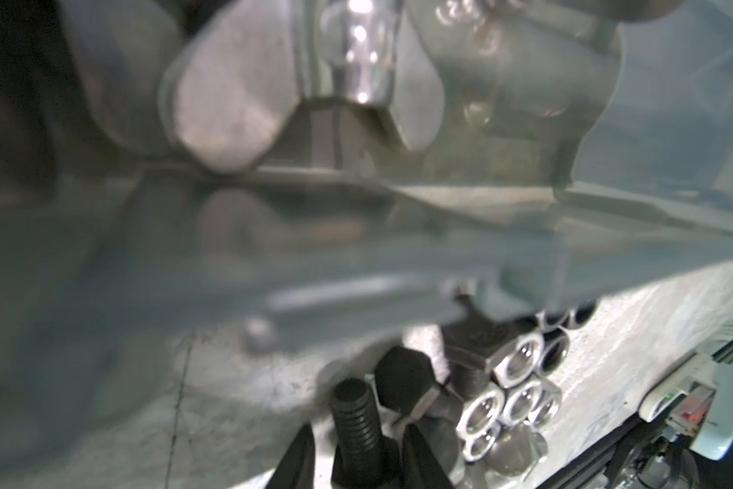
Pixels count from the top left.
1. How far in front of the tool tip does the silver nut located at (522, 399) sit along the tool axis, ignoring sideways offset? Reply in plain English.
Counting only the direction the gripper points, the silver nut located at (522, 399) is ahead of the jaw tips by 1.3 inches.
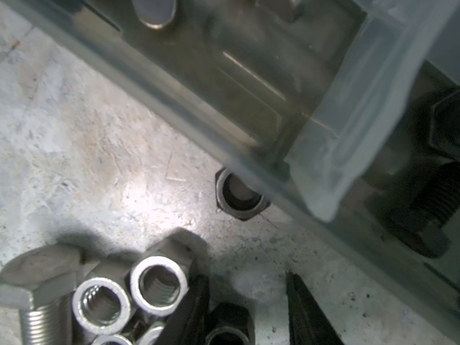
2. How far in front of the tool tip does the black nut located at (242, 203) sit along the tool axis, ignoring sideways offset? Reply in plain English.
Counting only the direction the gripper points, the black nut located at (242, 203) is ahead of the jaw tips by 0.3 inches.
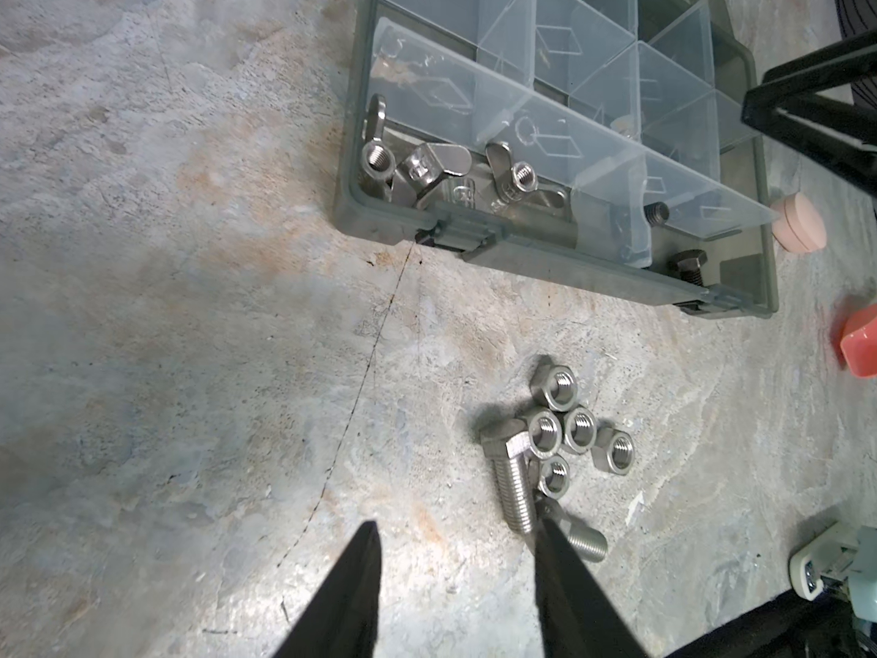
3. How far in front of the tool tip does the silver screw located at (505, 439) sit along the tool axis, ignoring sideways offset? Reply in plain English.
Counting only the direction the gripper points, the silver screw located at (505, 439) is ahead of the jaw tips by 3.6 inches.
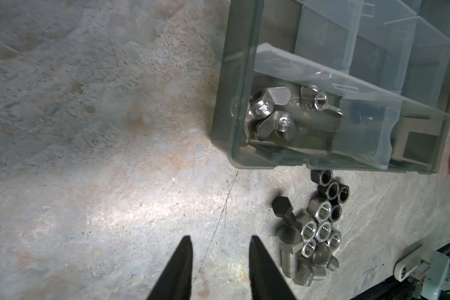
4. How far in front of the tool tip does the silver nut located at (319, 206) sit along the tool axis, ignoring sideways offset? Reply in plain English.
Counting only the direction the gripper points, the silver nut located at (319, 206) is ahead of the jaw tips by 4.0 inches.
